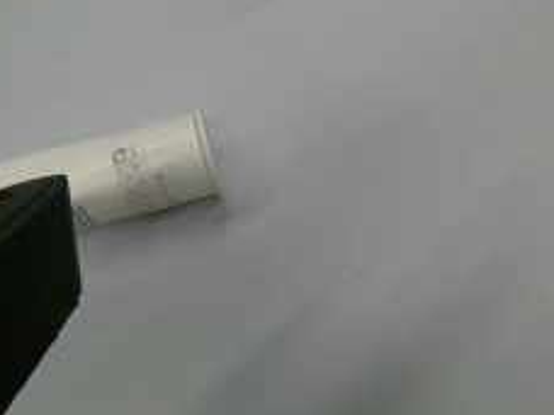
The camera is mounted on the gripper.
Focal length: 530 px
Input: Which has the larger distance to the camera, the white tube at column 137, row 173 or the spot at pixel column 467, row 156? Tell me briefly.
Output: The spot at pixel column 467, row 156 is further away.
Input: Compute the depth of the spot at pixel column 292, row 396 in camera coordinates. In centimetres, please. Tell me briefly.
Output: 13.4 centimetres from the camera.
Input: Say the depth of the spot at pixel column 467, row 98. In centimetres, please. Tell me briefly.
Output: About 17.1 centimetres.
